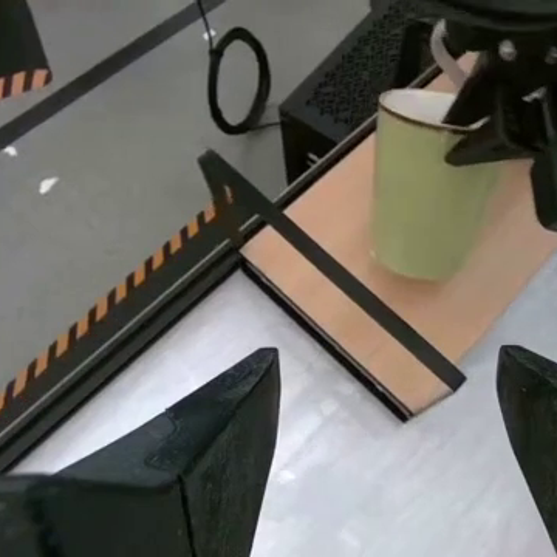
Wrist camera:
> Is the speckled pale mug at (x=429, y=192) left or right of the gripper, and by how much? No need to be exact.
5 centimetres right
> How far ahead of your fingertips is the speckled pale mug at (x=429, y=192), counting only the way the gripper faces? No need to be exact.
25 centimetres
